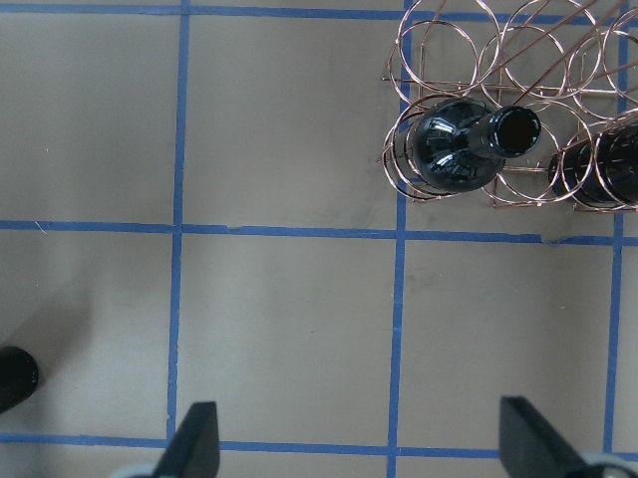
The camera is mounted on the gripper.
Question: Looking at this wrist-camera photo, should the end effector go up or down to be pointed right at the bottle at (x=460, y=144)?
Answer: up

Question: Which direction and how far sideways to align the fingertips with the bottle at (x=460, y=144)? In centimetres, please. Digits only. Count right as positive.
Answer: +8.3

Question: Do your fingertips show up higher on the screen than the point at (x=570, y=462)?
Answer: yes

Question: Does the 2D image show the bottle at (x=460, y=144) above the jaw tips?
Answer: yes

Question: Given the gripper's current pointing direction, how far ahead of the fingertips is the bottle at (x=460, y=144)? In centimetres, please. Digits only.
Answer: 17.0

